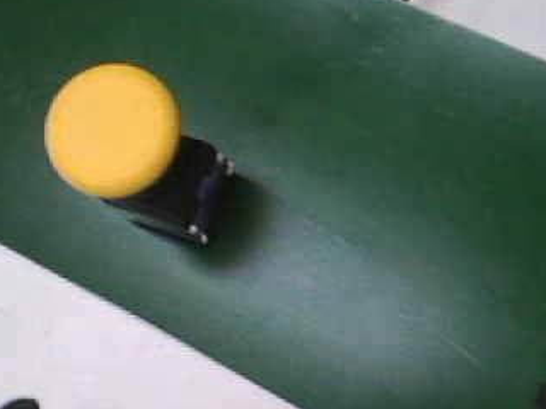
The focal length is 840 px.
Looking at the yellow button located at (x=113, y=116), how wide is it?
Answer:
roughly 36 millimetres
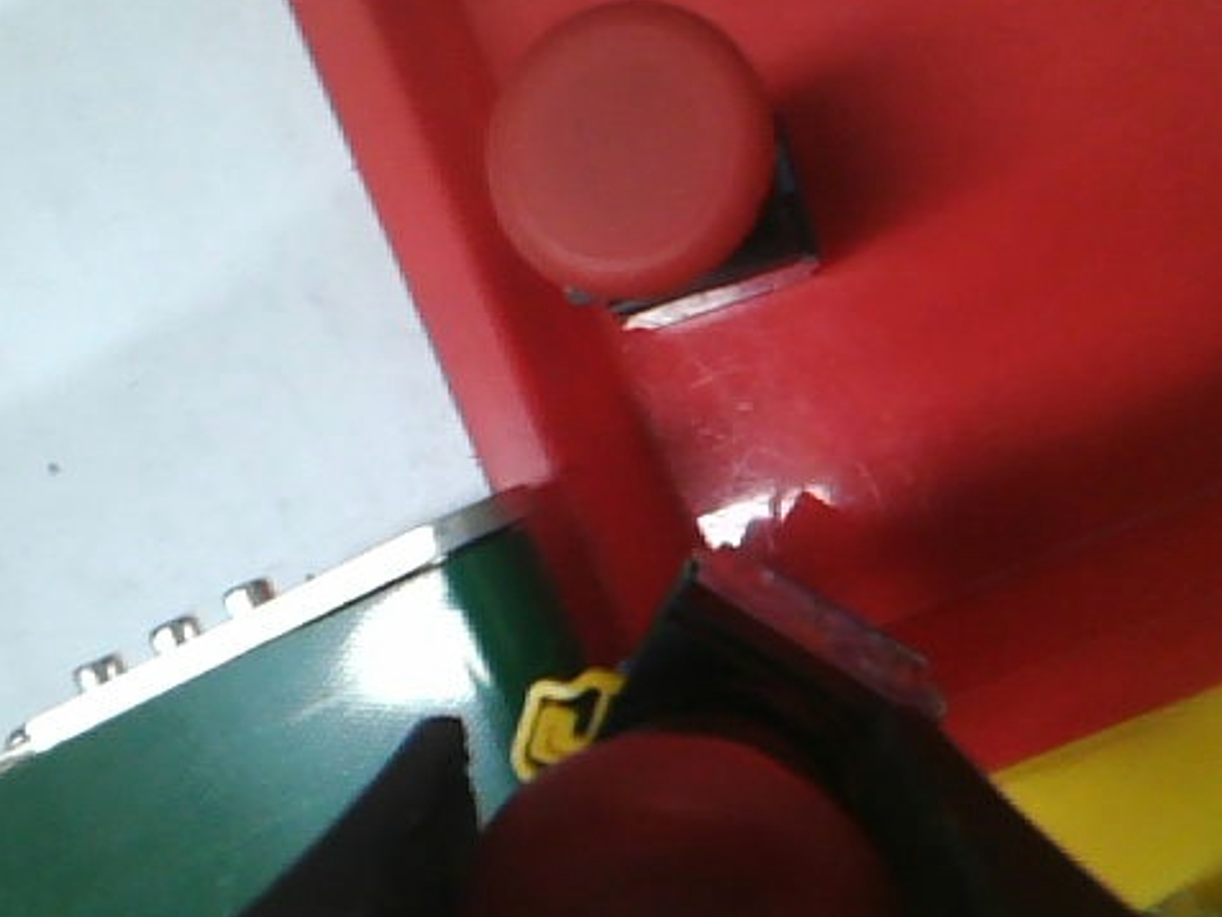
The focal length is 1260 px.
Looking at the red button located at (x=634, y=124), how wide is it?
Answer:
roughly 38 millimetres
